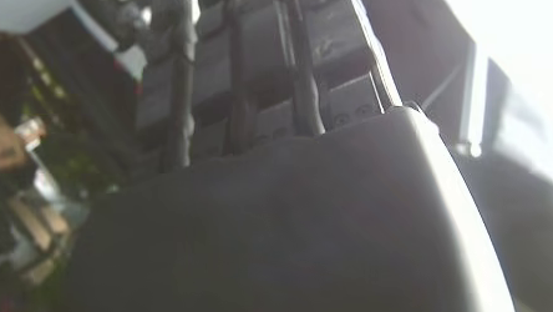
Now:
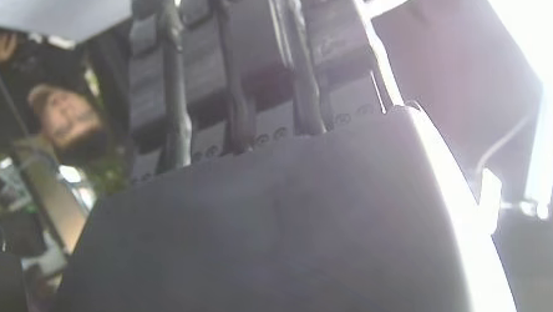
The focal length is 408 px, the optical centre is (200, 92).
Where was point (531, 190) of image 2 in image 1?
[464, 132]
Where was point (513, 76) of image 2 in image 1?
[444, 31]
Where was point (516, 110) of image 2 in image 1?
[448, 62]
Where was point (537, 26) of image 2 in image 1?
out of view
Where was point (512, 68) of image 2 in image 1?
[442, 23]
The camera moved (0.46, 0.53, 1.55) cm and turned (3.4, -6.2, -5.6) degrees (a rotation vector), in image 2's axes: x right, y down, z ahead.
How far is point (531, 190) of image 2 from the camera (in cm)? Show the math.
In image 1: (464, 132)
Lens distortion: small
Corrected for the turn = (464, 132) rotated by (-3.4, 6.2, 5.6) degrees = (528, 191)
Shift in x = 528 - 531 = -3 px, too small to triangulate
Estimated depth ≈ 52.7 cm
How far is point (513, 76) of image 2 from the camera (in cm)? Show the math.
In image 1: (444, 31)
Lens distortion: small
Corrected for the turn = (444, 31) rotated by (-3.4, 6.2, 5.6) degrees = (511, 80)
Shift in y = 80 - 76 = 4 px, too small to triangulate
Estimated depth ≈ 60.3 cm
